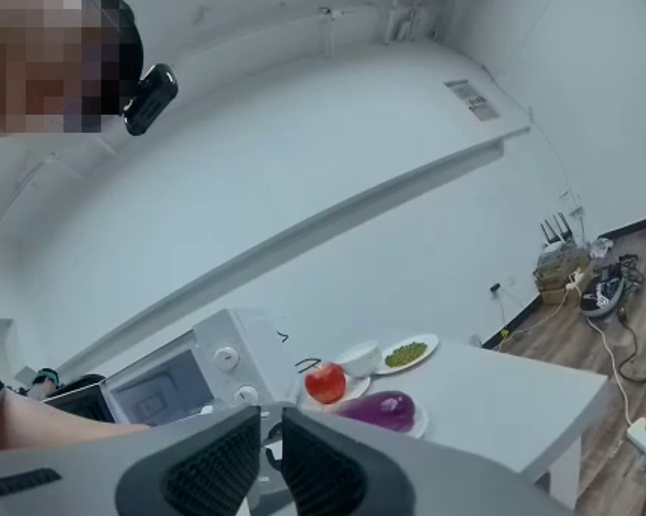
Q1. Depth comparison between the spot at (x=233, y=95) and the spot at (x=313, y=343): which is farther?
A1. The spot at (x=233, y=95)

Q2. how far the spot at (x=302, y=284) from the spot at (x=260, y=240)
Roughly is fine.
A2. 0.4 m

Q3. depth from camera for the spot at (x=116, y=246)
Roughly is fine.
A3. 1.3 m

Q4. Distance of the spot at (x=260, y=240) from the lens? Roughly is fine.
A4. 1.5 m

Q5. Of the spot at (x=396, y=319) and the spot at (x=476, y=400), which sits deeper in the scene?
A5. The spot at (x=396, y=319)

